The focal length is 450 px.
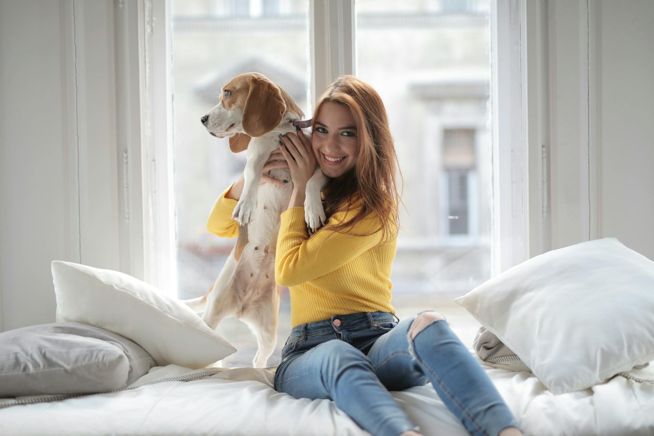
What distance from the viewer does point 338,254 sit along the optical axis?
47.6 inches

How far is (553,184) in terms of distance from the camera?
175 cm

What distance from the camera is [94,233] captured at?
1731 mm

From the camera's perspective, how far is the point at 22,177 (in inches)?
67.8

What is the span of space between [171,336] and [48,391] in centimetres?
33

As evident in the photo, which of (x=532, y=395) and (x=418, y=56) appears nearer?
(x=532, y=395)

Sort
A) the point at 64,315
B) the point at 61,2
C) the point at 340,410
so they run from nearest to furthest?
the point at 340,410, the point at 64,315, the point at 61,2

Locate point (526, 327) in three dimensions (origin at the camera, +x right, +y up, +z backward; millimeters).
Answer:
(547, -299, -1230)

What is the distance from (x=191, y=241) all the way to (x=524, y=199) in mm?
1325

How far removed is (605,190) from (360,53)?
1.10 meters

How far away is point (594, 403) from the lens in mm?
1037

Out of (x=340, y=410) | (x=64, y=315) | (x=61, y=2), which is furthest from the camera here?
(x=61, y=2)

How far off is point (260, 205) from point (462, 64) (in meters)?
1.00

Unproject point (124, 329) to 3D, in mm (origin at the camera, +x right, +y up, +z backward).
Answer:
(-585, -324, -1302)

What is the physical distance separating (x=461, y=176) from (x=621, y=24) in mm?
827

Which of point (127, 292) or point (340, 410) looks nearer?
point (340, 410)

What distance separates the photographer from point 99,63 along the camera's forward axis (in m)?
1.72

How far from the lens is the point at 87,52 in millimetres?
1713

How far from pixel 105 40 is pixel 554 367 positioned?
1.86m

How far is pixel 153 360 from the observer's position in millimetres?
1338

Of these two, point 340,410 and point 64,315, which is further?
point 64,315

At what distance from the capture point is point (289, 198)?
1495 millimetres

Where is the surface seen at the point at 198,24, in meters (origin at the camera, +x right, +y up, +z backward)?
(-0.50, 0.76, -1.76)
